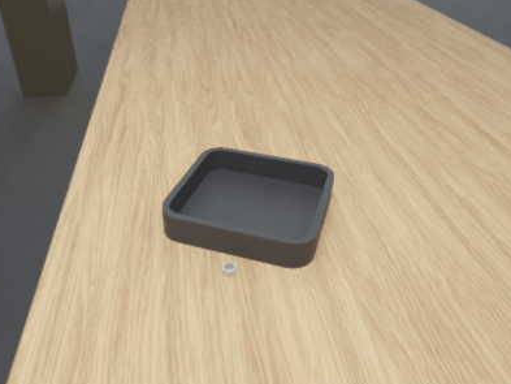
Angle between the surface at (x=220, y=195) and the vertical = 90°
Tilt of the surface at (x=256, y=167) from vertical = 0°
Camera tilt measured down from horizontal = 34°
